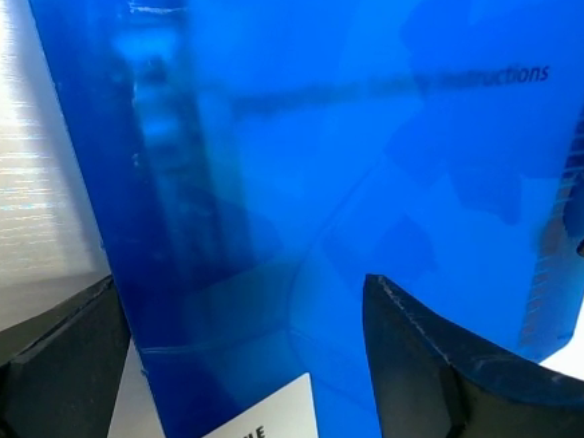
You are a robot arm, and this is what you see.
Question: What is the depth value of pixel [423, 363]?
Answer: Relative to the camera, pixel [423, 363] sits at a depth of 0.091 m.

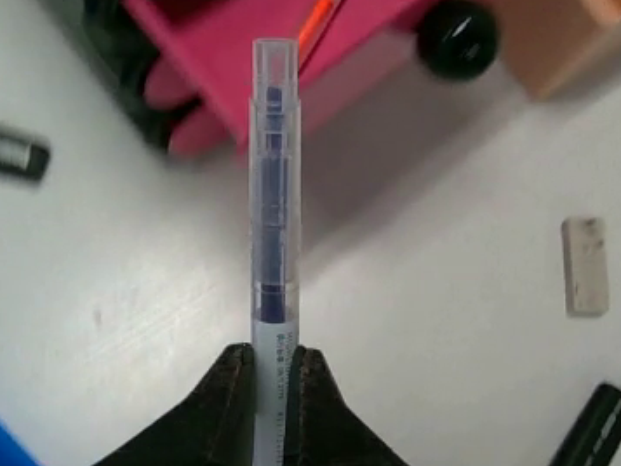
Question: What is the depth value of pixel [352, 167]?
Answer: Relative to the camera, pixel [352, 167] sits at a depth of 0.396 m.

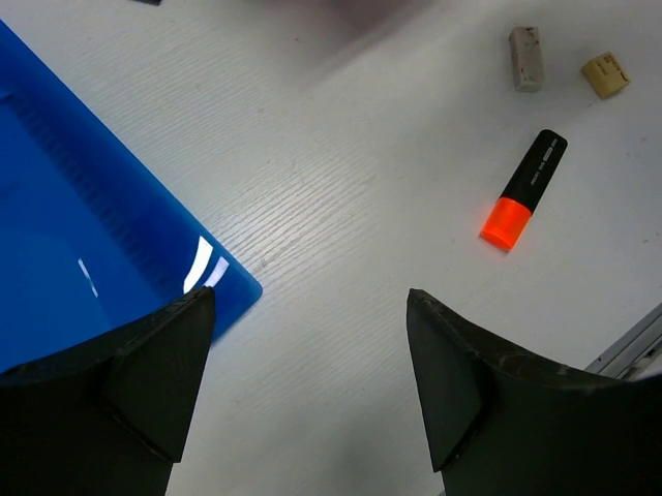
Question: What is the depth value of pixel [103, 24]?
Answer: Relative to the camera, pixel [103, 24] sits at a depth of 0.325 m.

